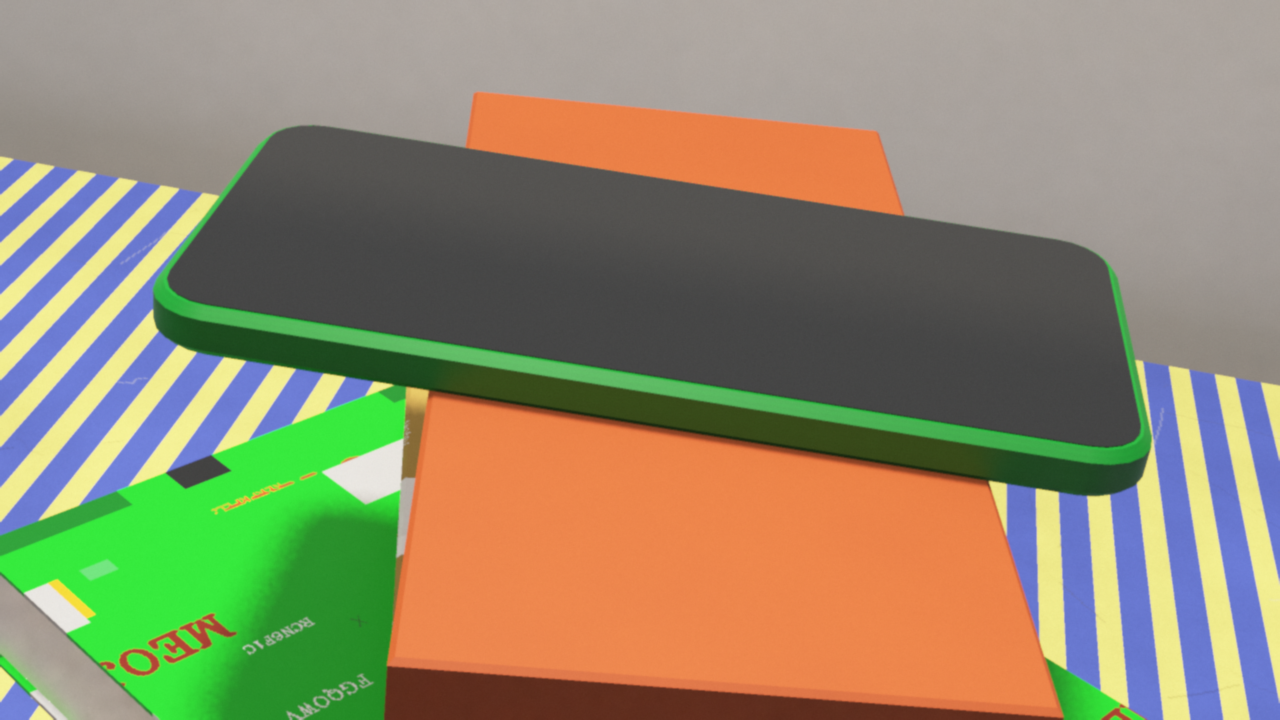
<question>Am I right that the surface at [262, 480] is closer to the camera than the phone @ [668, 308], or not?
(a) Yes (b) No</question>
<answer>b</answer>
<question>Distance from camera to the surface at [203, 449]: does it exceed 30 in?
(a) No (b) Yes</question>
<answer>a</answer>
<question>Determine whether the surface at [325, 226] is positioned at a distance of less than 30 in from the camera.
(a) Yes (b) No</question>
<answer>a</answer>
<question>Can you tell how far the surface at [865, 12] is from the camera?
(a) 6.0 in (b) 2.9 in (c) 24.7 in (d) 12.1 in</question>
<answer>c</answer>
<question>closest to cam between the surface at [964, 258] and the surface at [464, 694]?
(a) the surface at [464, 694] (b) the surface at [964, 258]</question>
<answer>a</answer>
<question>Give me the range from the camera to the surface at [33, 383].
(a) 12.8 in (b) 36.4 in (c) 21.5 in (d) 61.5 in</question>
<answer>c</answer>
